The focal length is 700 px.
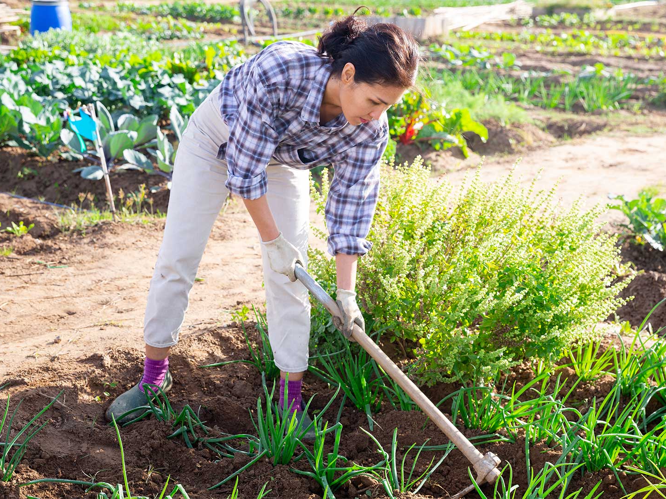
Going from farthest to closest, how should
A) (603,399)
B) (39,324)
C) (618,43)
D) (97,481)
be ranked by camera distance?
(618,43) > (39,324) > (603,399) > (97,481)

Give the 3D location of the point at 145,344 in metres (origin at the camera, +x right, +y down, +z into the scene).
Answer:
(-0.67, 0.34, 2.50)

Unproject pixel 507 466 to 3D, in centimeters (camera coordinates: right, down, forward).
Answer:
(54, 68, 221)

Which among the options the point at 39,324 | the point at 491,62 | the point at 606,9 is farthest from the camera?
the point at 606,9

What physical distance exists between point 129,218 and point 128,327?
146 cm

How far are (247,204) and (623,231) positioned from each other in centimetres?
303

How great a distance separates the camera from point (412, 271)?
8.46ft

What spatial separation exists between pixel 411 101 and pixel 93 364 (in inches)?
156

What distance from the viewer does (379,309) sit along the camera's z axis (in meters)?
2.62

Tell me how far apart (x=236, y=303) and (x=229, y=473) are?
1.22m

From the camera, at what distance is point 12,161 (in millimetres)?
5160

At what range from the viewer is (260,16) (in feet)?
57.2

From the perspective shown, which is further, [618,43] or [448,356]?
[618,43]

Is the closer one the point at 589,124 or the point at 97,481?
the point at 97,481

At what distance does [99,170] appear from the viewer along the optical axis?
4625 millimetres

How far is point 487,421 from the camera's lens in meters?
2.33

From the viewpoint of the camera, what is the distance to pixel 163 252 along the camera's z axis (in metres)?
2.35

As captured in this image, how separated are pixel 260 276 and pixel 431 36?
10.2 m

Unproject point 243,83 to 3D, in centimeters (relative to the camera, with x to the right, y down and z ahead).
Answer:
(-27, -50, 211)

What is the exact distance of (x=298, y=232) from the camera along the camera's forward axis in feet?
7.73

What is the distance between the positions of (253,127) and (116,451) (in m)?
1.11

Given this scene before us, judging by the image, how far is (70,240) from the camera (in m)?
4.07

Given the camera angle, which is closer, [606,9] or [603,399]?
[603,399]
